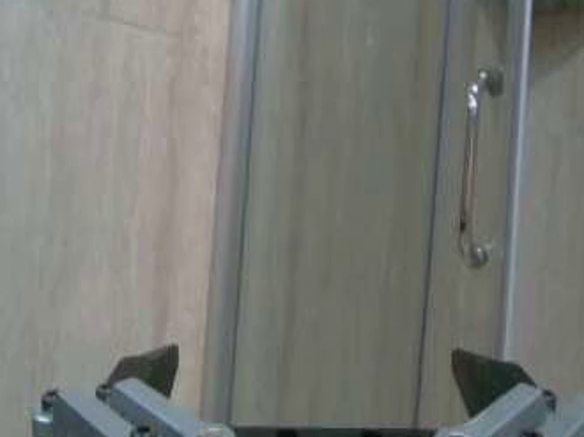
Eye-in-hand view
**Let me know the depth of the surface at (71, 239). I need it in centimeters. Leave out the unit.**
74.3

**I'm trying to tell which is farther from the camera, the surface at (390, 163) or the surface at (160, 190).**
surface at (160, 190)

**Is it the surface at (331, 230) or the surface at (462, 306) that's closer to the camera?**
surface at (462, 306)

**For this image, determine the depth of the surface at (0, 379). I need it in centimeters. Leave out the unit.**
70.7

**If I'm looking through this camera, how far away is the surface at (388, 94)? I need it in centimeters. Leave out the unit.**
66.7

